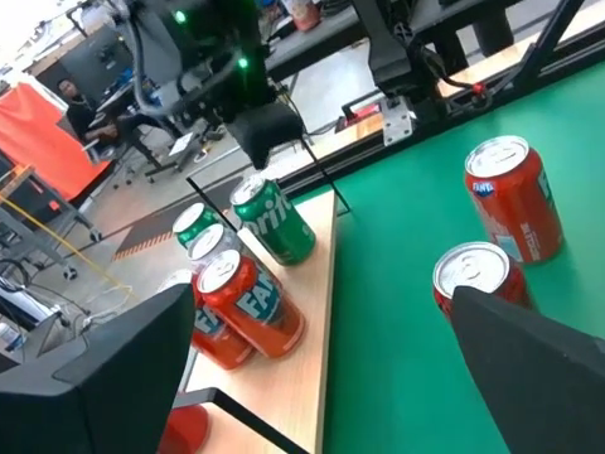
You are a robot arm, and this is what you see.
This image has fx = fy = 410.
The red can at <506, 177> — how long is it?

It's about 12.6 cm long.

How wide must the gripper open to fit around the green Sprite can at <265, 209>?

Approximately 6.2 cm.

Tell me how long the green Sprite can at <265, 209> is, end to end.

Approximately 13.2 cm.

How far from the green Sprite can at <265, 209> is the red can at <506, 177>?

It's about 26.9 cm.

